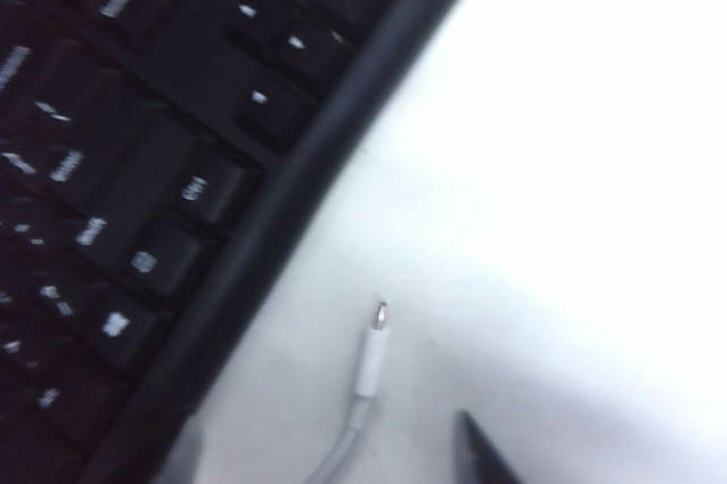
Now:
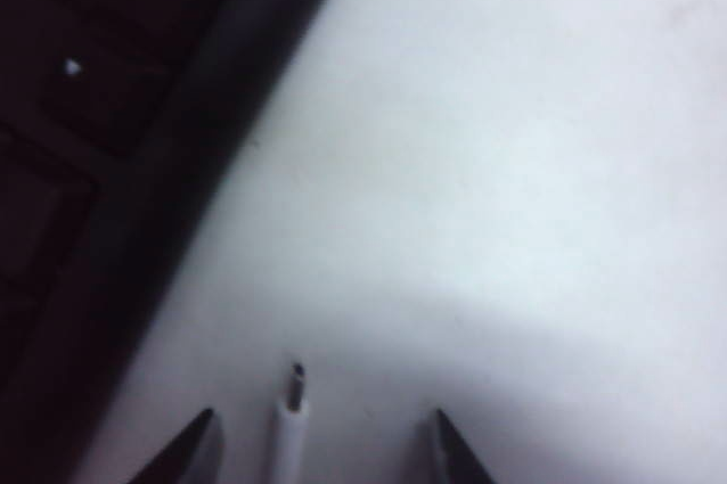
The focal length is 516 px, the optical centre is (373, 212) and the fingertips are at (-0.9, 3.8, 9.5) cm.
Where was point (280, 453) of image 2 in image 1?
[366, 358]
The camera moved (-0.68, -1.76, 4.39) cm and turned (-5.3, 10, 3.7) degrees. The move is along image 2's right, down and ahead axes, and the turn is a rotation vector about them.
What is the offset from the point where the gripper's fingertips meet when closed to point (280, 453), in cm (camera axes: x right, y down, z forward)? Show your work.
Match in image 1: (366, 358)
Lens distortion: small
With the camera's turn undone = (366, 358) rotated by (5.3, -10, -3.7) degrees = (284, 313)
Shift in y = 313 - 453 = -140 px
Pixels from centre = 313 - 212 = 101 px
Depth = (focal length × move down - pixels from centre × move ahead) / shift = (516 × (-1.76) - 101 × 4.39) / (-140) = (-908.16 - 443.39) / (-140) = -1351.55 / (-140) = 9.7 cm
Right of the camera = (x - centre x) × depth / focal length = (280 - 373) × 9.7 / 516 = -1.7 cm
Down from the camera = (y - centre y) × depth / focal length = (453 - 212) × 9.7 / 516 = 4.5 cm
From the fingertips = (right, down, depth) - fingertips = (-1.7, 4.5, 9.7) - (-0.9, 3.8, 9.5) = (-0.8, 0.7, 0.2) cm
Is that point where the fingertips would close? yes
